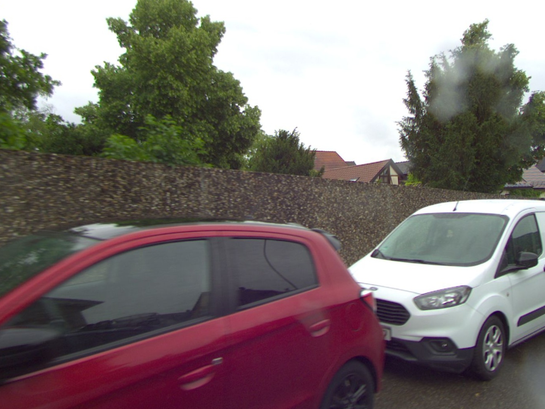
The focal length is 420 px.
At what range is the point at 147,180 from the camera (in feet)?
20.0

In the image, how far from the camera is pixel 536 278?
14.6 ft

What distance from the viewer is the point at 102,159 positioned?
570cm

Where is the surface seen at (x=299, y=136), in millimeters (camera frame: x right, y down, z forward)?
(2064, -4925, 31610)

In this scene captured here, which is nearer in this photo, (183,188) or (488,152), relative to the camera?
(183,188)

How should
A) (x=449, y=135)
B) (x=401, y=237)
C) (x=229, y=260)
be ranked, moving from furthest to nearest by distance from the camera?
(x=449, y=135) > (x=401, y=237) > (x=229, y=260)

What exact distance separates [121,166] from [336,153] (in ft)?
148

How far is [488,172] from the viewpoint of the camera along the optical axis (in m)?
15.6

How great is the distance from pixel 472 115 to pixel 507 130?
1.38 metres

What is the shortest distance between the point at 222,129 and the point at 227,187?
13094 mm

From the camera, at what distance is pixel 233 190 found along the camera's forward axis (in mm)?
7070

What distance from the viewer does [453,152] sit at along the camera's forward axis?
49.8 ft

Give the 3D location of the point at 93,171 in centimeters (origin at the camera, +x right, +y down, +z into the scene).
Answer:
(-240, -42, 565)

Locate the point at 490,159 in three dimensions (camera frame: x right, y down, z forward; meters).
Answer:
(8.03, -1.61, 15.29)

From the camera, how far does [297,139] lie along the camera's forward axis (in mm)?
31567

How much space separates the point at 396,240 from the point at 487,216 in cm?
110

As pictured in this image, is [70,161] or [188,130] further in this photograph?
[188,130]

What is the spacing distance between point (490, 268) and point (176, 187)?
172 inches

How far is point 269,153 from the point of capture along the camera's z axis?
3125 centimetres

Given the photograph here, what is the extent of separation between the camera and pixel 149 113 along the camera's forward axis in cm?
645

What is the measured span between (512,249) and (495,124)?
11.9m

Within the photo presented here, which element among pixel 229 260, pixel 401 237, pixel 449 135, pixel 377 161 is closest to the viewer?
pixel 229 260
